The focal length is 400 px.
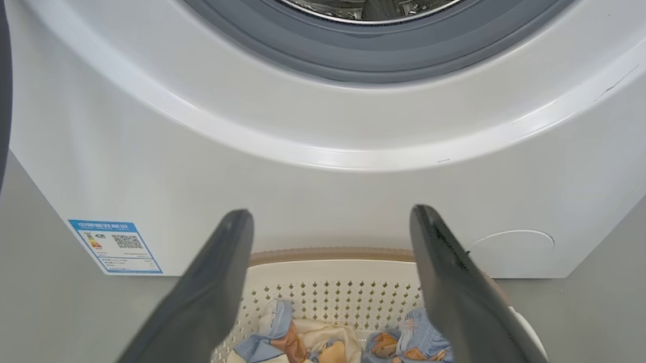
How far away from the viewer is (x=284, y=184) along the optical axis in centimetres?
35.1

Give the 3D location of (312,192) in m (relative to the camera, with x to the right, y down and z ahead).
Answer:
(-0.009, 0.009, 0.360)

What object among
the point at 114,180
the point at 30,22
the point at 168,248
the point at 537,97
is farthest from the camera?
the point at 168,248

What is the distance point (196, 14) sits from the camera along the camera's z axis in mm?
246

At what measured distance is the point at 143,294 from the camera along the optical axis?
0.49 metres

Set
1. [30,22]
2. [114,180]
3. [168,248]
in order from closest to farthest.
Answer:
[30,22]
[114,180]
[168,248]

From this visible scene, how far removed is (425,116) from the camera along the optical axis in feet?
1.03

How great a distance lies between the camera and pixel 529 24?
247mm

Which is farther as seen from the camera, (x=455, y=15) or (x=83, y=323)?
(x=83, y=323)

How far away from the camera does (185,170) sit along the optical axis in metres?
0.34

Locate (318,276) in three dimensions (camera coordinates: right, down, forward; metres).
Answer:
(-0.004, 0.094, 0.405)

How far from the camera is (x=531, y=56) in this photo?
26.8cm

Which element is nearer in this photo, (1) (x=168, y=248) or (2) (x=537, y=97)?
(2) (x=537, y=97)

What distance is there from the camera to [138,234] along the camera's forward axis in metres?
0.42

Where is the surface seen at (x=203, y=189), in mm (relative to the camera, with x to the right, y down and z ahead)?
(-103, 7, 356)

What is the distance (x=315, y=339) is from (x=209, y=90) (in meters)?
0.28

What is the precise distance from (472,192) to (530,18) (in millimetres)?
164

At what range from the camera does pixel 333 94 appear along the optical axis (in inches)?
11.60

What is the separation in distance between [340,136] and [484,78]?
11.9cm

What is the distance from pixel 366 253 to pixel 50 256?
407mm

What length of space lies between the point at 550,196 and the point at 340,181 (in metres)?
0.20

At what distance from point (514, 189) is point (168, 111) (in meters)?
0.30

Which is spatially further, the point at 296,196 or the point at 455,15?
the point at 296,196
